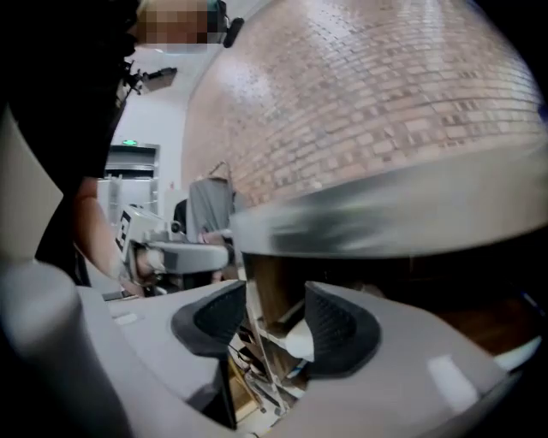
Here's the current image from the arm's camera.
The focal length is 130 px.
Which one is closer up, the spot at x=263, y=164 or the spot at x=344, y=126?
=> The spot at x=344, y=126 is closer.
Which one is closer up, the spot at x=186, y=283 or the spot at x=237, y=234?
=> The spot at x=186, y=283 is closer.
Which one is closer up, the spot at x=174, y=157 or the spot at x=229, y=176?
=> The spot at x=229, y=176 is closer.
